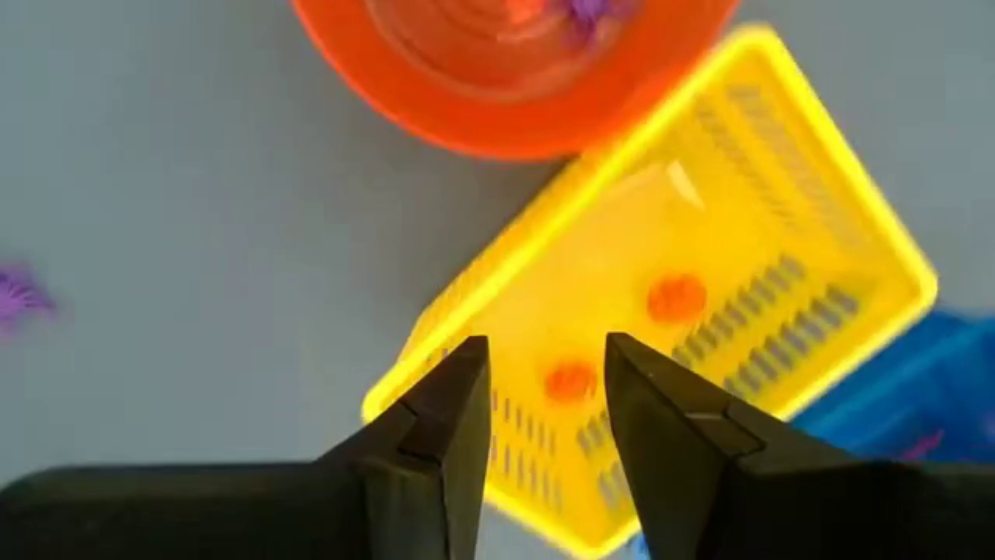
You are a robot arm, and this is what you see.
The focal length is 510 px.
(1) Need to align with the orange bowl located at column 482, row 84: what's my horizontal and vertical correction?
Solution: Left: 14mm, up: 58mm
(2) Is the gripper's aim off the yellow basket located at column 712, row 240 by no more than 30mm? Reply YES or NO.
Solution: NO
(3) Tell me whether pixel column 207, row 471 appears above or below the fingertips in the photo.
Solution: Below
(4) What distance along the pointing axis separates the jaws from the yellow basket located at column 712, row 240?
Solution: About 100mm
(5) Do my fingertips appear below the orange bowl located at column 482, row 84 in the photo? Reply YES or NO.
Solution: YES
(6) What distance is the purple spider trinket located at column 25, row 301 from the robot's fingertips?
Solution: About 194mm
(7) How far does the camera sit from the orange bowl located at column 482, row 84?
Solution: About 168mm
